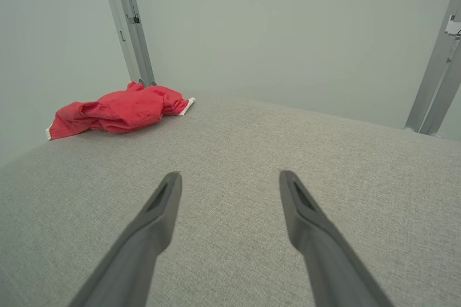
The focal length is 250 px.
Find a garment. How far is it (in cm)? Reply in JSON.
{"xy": [116, 113], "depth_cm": 39.3}
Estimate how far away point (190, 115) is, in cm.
47.6
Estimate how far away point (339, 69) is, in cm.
66.5
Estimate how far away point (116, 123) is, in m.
0.405
